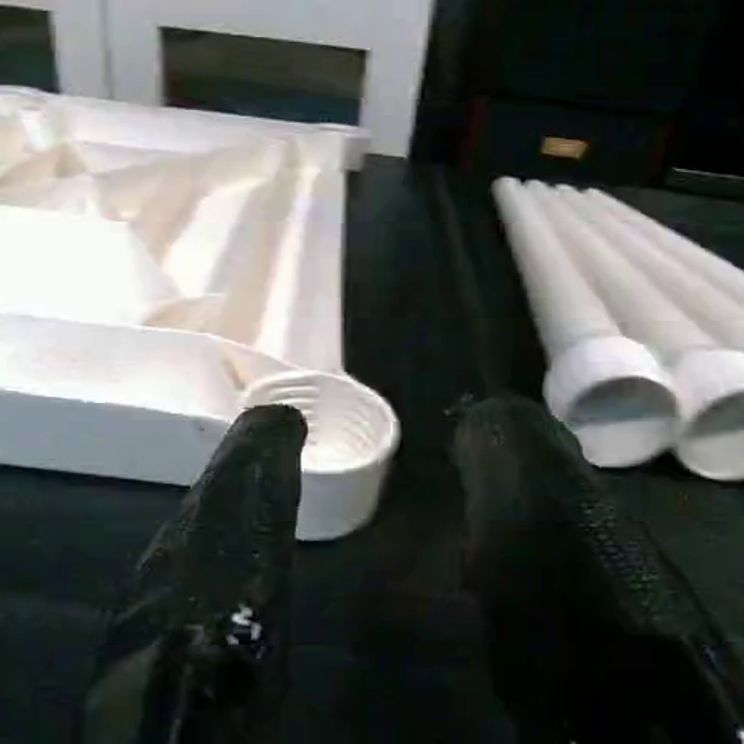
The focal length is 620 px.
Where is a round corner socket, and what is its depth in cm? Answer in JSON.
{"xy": [740, 422], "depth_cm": 27.7}
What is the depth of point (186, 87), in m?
0.750
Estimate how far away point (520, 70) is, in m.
0.730
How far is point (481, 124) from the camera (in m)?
0.765
